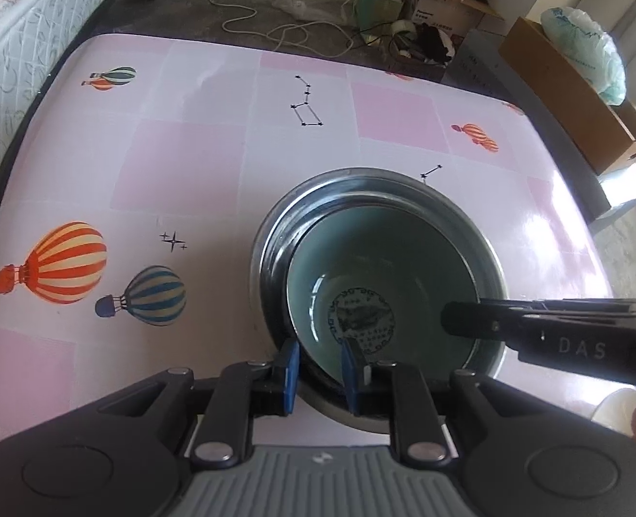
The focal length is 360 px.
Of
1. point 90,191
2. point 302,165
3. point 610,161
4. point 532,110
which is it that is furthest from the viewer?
point 532,110

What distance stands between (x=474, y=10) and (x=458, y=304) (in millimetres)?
1339

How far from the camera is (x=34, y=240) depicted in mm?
203

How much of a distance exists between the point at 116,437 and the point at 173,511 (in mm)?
24

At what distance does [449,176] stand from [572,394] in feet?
0.777

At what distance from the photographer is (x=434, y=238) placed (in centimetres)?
21.5

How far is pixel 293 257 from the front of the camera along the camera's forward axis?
195mm

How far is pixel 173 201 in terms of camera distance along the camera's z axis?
0.247 metres

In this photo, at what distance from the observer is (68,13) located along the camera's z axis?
0.532 meters

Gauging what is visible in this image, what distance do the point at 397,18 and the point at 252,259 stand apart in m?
1.335

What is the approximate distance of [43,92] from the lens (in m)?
0.528

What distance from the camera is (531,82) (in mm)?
616

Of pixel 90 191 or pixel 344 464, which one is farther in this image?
pixel 90 191

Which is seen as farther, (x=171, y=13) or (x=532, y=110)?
(x=171, y=13)

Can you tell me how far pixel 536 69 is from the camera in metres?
0.589

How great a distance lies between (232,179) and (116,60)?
0.214m

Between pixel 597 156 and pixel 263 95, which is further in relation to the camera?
pixel 597 156

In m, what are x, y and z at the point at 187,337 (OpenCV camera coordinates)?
(-0.081, 0.049, 0.209)

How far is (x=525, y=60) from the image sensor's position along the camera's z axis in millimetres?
603

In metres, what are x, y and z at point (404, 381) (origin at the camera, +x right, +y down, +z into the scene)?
(0.023, 0.032, 0.088)

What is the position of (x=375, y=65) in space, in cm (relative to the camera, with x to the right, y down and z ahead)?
(20.1, -67.5, 111.9)

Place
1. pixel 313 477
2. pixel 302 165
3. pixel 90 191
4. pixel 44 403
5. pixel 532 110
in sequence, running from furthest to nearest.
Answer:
pixel 532 110, pixel 302 165, pixel 90 191, pixel 44 403, pixel 313 477

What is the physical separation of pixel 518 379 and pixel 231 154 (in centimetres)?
29.5
